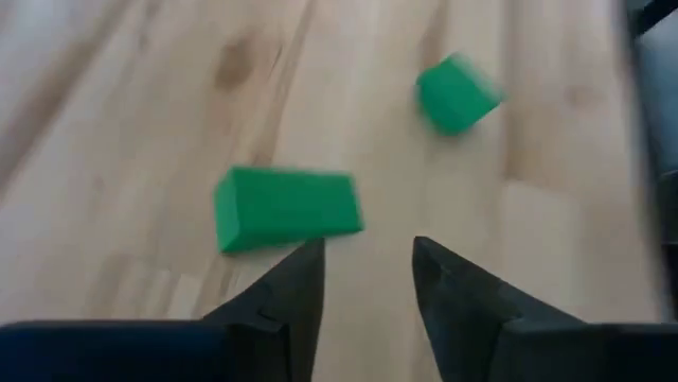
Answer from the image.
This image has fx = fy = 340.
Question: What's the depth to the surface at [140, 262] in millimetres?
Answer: 144 mm

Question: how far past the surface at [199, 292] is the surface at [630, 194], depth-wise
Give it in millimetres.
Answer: 70 mm

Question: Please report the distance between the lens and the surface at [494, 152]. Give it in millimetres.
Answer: 206 mm

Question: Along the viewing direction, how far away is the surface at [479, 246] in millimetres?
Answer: 180 mm

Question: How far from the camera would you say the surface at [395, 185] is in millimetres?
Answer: 183 mm

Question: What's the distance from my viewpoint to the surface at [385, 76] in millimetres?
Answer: 209 mm

